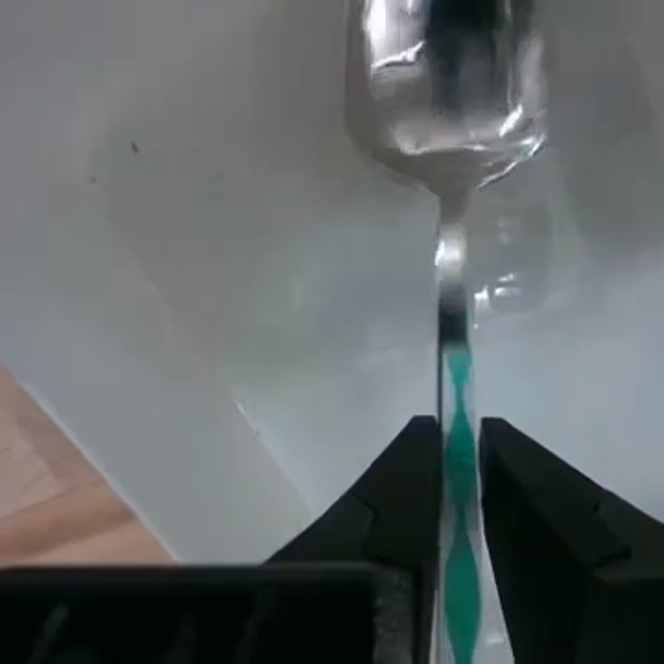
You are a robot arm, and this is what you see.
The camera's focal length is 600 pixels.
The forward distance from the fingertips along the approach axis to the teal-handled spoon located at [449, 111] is 41 millimetres.
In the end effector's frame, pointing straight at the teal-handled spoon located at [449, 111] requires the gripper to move up.
